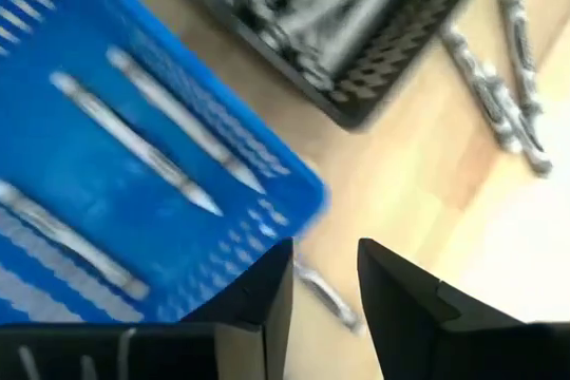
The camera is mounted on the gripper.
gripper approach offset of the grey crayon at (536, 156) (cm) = 10.0
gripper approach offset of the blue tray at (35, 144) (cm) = 5.2
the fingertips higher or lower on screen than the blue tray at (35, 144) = lower
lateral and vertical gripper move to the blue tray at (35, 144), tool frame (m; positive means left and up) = +0.127, +0.023
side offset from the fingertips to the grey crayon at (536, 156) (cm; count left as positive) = -13.1
